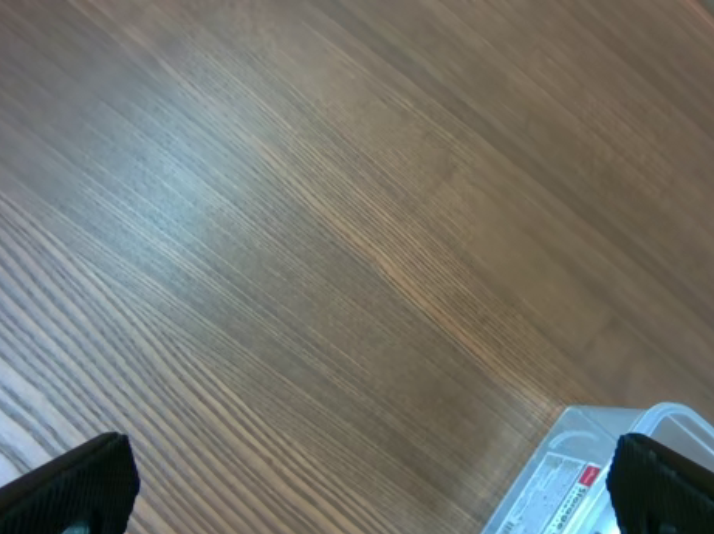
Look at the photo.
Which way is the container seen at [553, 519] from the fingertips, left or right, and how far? The lateral shift required before the jaws line up with the container is 9.6 cm to the right.
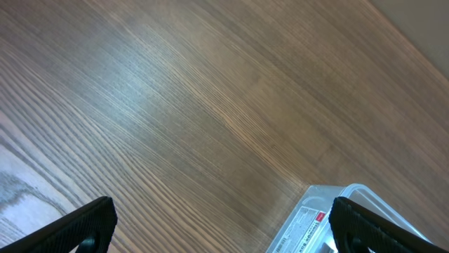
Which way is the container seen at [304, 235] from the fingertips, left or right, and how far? The lateral shift required before the jaws line up with the container is 9.6 cm to the right.
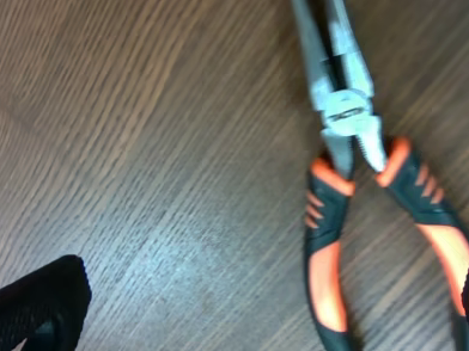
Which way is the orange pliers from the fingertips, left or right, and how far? The lateral shift required before the jaws line up with the orange pliers is 2.2 cm to the right.
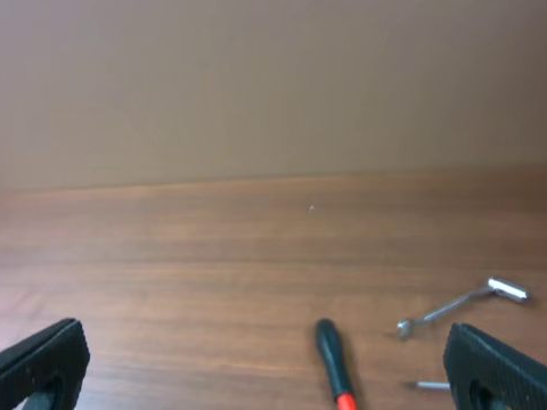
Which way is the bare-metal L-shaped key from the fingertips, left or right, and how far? The lateral shift required before the jaws line up with the bare-metal L-shaped key is 22.6 cm to the right.
